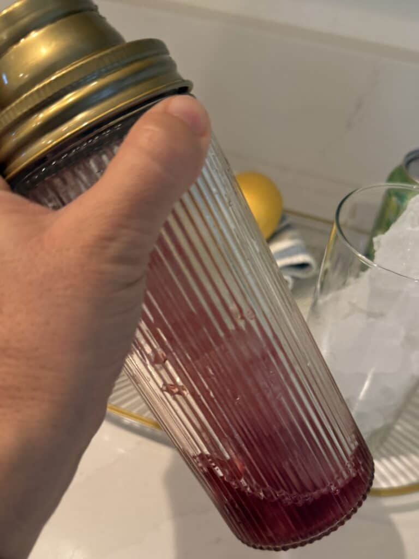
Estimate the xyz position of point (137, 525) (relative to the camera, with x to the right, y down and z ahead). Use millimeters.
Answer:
(-43, 149, 306)

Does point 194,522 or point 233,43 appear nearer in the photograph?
point 194,522

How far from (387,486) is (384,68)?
0.29 metres

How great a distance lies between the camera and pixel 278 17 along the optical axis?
385 millimetres

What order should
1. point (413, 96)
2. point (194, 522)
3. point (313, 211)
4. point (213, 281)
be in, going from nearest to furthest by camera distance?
1. point (213, 281)
2. point (194, 522)
3. point (413, 96)
4. point (313, 211)

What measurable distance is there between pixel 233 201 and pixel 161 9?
0.26 m

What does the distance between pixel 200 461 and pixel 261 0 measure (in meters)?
0.33

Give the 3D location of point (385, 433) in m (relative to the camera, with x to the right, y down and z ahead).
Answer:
(0.12, 0.11, 0.35)

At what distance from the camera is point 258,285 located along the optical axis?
0.76 ft

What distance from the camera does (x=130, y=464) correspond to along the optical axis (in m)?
0.33

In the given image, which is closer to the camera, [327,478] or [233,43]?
[327,478]

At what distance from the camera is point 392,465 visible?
0.34 m

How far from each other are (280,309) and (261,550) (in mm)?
151

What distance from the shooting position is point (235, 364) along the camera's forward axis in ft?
0.76

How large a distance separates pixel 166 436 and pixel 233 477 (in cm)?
9

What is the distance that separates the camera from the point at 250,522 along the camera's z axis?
0.27 meters

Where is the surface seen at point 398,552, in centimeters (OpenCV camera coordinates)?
(11, 16, 29)

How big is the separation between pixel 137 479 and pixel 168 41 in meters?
0.34

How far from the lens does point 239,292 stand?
23cm

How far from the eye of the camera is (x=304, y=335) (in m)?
0.26

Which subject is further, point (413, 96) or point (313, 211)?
point (313, 211)

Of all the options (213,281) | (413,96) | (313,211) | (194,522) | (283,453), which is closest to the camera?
(213,281)

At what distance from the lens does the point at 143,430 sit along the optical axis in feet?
1.14
